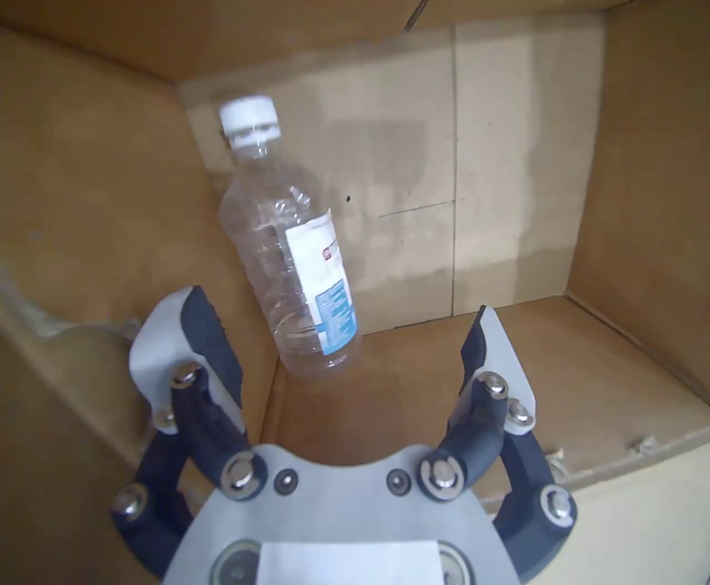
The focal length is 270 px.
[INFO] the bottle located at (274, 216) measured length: 17.3 centimetres
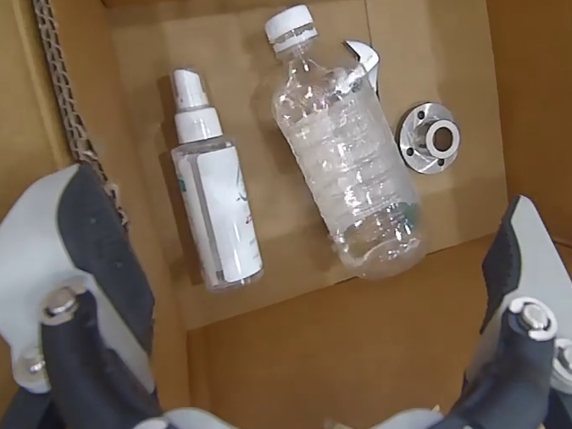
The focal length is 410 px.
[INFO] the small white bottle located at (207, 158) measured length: 13.5 centimetres
